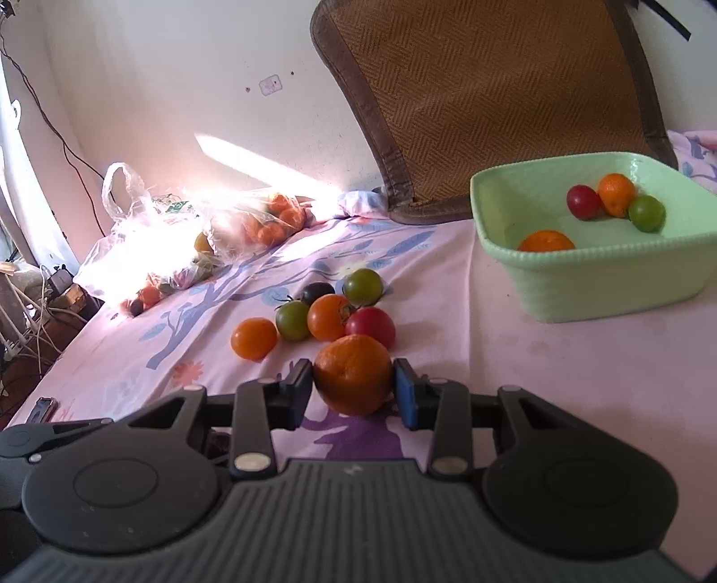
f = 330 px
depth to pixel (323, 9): 31cm.
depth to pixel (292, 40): 35cm.
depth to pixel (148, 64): 41cm.
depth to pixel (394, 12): 29cm.
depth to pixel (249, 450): 6cm.
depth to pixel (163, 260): 46cm.
